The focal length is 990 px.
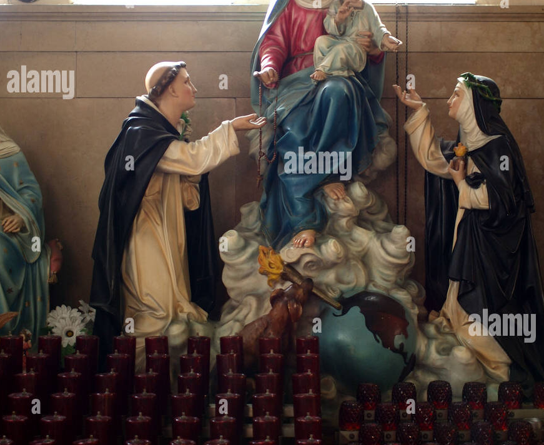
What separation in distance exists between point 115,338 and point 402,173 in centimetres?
258

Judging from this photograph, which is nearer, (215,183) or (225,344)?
(225,344)

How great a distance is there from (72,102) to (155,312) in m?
2.06

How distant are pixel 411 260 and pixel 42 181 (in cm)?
295

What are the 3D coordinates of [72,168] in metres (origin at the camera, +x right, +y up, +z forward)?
(-1.49, 0.41, 7.43)

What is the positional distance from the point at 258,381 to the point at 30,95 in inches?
129

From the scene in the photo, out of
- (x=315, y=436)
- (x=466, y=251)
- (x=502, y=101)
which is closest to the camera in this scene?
(x=315, y=436)

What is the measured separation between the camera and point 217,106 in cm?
731

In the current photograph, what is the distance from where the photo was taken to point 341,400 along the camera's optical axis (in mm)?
5818

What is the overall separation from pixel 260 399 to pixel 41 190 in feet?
10.0

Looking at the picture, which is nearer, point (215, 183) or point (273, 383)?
point (273, 383)

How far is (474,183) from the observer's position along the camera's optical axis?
606 centimetres

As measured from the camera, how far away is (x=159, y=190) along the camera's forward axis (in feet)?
20.7

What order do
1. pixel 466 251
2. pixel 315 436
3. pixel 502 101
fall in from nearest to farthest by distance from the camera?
1. pixel 315 436
2. pixel 466 251
3. pixel 502 101

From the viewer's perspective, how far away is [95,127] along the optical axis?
740cm

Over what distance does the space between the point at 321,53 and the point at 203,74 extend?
4.17 ft

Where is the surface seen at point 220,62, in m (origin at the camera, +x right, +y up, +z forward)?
(-0.38, 1.19, 7.33)

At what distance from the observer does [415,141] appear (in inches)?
248

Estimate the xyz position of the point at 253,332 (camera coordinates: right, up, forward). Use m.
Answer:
(-0.11, -0.66, 5.97)

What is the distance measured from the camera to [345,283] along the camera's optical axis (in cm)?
601

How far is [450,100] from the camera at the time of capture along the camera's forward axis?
6.25 m

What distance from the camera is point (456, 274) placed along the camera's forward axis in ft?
19.8
